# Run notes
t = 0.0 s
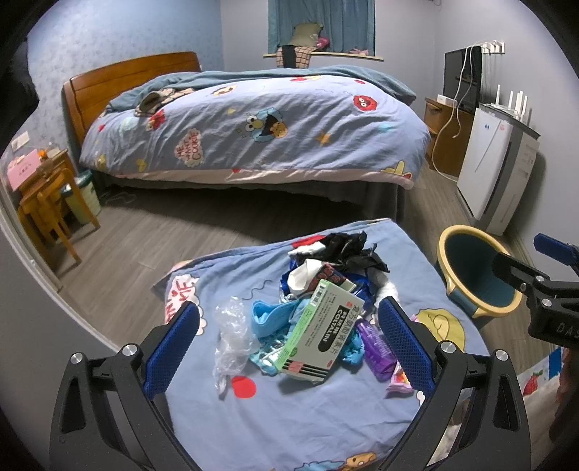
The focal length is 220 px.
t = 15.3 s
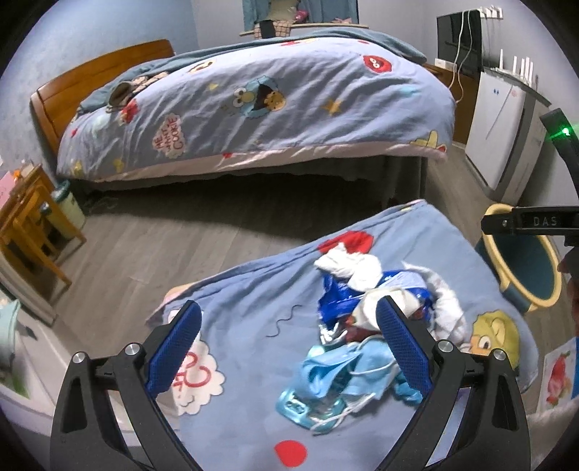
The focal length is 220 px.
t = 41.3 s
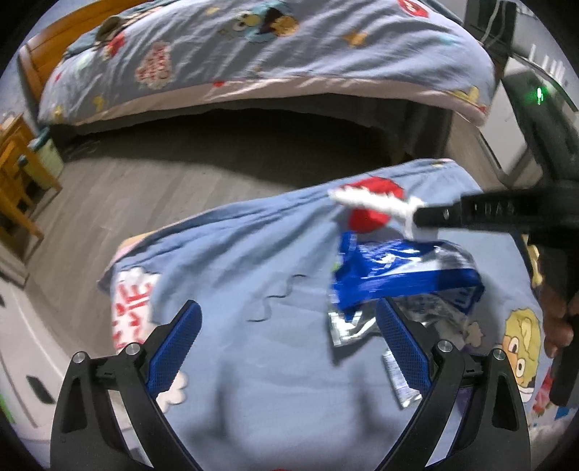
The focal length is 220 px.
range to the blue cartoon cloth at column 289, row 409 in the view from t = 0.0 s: 23 centimetres.
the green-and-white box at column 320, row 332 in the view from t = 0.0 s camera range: 25 centimetres.
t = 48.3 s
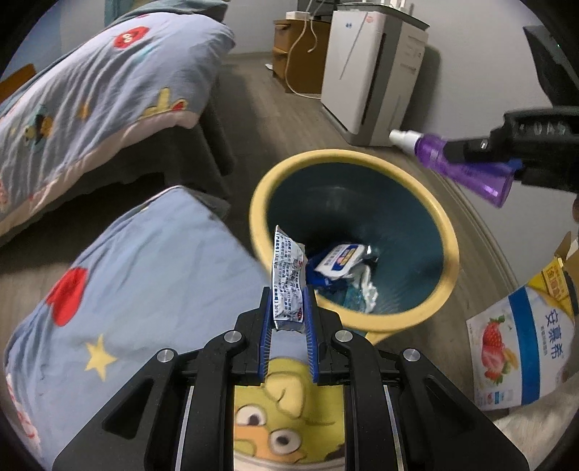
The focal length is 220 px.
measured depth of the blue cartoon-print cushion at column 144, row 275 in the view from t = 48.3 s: 21 centimetres.
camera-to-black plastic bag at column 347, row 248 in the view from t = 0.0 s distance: 32 centimetres.
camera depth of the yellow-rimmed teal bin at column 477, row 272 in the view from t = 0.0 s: 45 centimetres.
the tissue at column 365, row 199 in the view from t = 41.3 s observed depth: 19 centimetres.
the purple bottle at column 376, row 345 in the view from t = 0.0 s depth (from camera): 27 centimetres.
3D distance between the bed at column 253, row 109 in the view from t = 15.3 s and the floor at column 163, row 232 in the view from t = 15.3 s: 56 centimetres.
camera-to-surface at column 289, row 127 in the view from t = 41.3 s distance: 68 centimetres.
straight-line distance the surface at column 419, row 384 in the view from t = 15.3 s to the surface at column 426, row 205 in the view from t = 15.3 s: 41 centimetres.
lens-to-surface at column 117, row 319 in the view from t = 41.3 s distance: 16 centimetres.
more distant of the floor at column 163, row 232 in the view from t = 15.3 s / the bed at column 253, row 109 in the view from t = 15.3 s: The floor.
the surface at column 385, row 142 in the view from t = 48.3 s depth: 83 centimetres.
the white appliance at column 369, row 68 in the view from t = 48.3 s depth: 55 centimetres.
